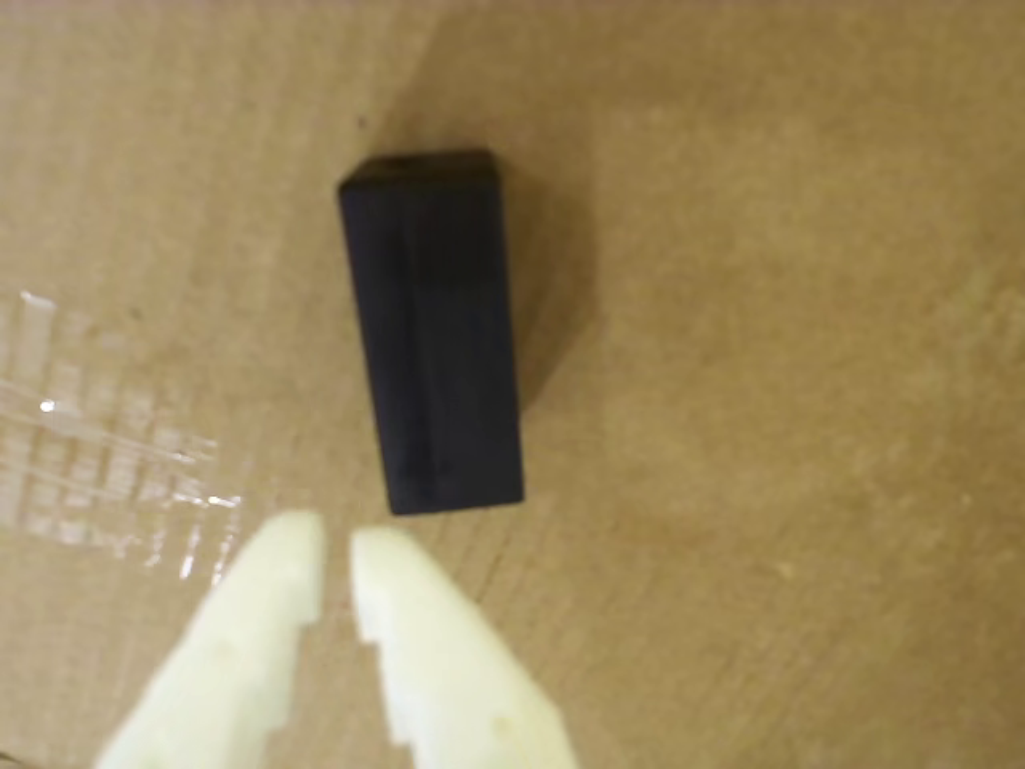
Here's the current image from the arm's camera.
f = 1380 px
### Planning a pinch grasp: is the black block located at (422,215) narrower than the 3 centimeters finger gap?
yep

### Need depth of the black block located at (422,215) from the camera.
0.119 meters.

